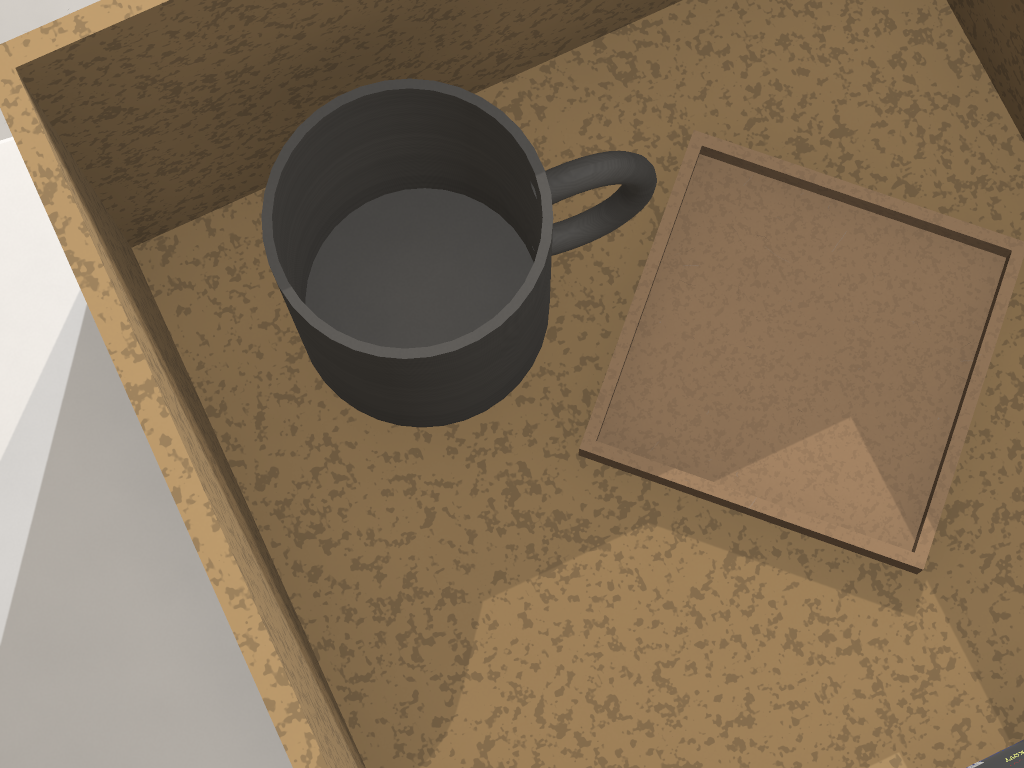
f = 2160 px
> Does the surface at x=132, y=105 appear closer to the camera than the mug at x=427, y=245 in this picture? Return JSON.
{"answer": true}
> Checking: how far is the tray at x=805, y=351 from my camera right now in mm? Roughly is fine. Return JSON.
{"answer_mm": 705}
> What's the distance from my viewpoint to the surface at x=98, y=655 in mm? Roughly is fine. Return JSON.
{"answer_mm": 691}
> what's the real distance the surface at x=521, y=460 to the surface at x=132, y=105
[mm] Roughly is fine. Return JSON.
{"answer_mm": 177}
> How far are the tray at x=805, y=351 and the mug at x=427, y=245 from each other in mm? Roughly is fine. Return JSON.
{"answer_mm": 129}
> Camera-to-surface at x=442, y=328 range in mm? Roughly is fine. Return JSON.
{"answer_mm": 706}
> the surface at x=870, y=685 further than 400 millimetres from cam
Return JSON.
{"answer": true}
